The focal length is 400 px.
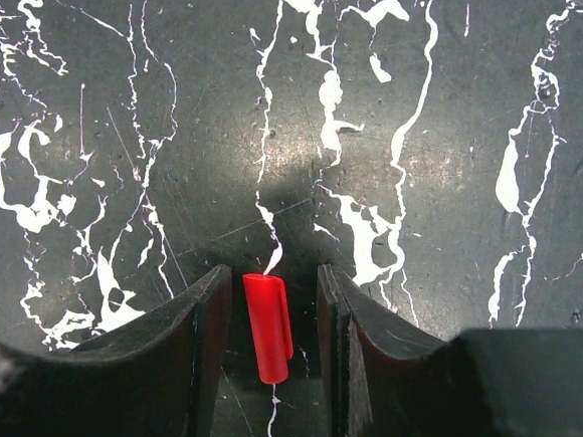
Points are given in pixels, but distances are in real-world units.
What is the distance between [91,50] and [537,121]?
168 millimetres

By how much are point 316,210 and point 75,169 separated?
0.306 ft

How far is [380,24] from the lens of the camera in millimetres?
145

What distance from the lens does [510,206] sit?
14.8 centimetres

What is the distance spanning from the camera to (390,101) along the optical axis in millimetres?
147

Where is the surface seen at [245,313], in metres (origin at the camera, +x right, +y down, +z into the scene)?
(-0.018, 0.037, 0.154)

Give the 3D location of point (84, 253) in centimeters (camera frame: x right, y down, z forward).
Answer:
(-8.1, 1.4, 15.4)

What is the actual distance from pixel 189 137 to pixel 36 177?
62 millimetres

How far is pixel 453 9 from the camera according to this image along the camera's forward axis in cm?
14.4

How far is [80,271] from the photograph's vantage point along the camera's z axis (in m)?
0.154

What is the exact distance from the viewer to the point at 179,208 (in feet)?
0.497

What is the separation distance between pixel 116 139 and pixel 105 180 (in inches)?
0.64

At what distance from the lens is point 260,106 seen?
148 millimetres

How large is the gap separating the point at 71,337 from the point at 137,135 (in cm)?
8.4

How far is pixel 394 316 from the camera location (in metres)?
0.093

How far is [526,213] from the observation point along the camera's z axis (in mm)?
149

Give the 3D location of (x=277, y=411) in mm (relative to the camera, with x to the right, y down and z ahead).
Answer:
(-5, 78, 157)

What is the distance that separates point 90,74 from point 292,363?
134 millimetres
